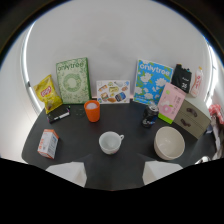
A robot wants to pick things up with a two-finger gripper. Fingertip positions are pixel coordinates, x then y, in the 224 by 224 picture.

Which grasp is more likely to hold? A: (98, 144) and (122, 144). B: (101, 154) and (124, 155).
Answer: A

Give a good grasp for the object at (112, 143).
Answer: [[98, 144], [122, 144]]

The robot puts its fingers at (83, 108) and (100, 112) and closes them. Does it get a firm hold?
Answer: Yes

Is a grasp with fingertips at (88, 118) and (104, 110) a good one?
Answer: No

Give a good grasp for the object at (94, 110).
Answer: [[83, 112], [101, 109]]

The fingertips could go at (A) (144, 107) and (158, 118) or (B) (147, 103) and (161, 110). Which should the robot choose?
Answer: A

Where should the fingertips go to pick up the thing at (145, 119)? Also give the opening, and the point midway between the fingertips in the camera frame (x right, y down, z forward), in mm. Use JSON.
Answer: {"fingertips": [[142, 109], [159, 116]], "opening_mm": 89, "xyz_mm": [183, 0, 379]}

